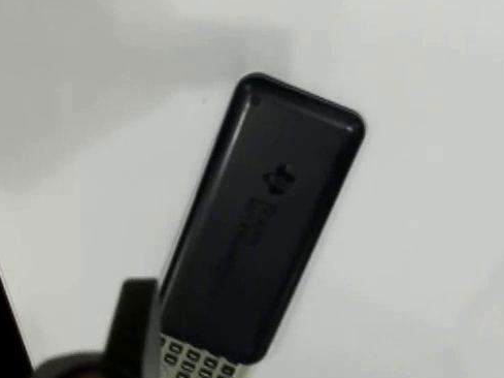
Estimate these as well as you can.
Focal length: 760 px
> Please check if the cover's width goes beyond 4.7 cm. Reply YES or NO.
YES
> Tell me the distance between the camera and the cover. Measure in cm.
49.3
